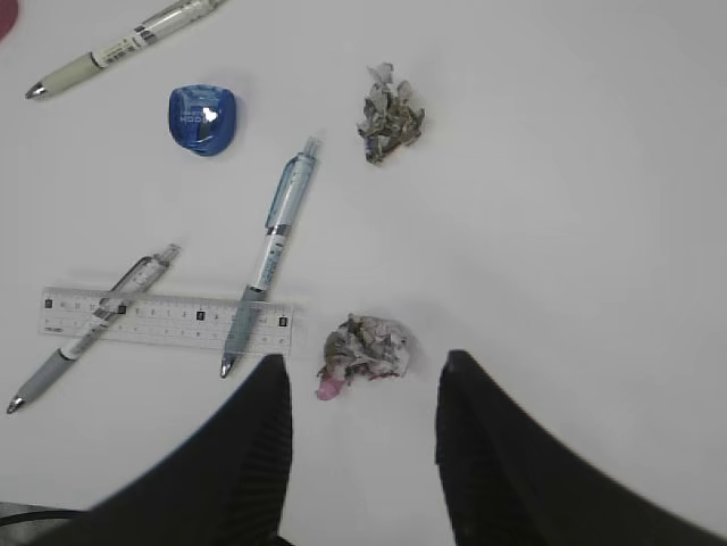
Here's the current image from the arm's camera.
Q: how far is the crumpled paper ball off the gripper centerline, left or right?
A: Right 0.6 centimeters
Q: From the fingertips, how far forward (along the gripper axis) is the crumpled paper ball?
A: ~15.5 centimeters
